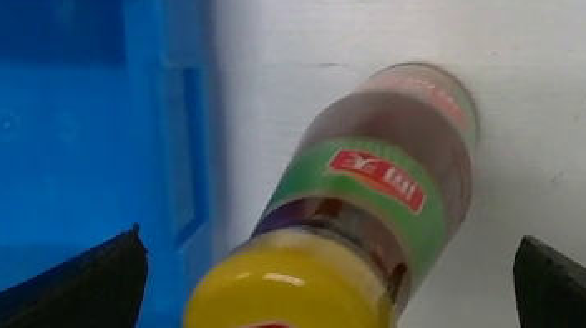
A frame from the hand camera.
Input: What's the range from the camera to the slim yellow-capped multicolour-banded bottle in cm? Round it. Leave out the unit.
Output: 10
